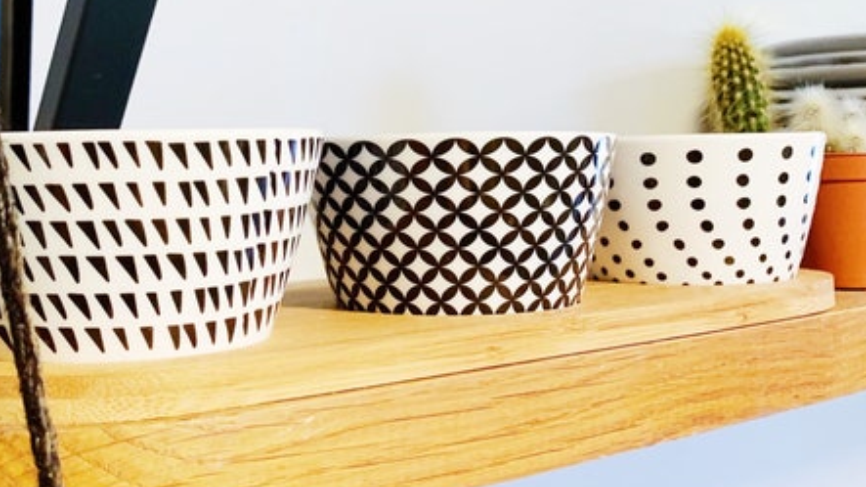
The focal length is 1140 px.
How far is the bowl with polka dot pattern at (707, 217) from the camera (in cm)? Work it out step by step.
Endpoints: (603, 209), (814, 209)
Physical span: about 9.2 cm
Span in pixels = 814 - 603 = 211 px
Depth = focal length * physical span / span in pixels = 1140 * 9.2 / 211 = 49.7 cm
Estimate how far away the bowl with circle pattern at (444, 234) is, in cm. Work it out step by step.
Endpoints: (314, 225), (602, 219)
Physical span: about 10.4 cm
Span in pixels = sqrt((602 - 314)^2 + (225 - 219)^2) = 288 px
Depth = focal length * physical span / span in pixels = 1140 * 10.4 / 288 = 41.2 cm
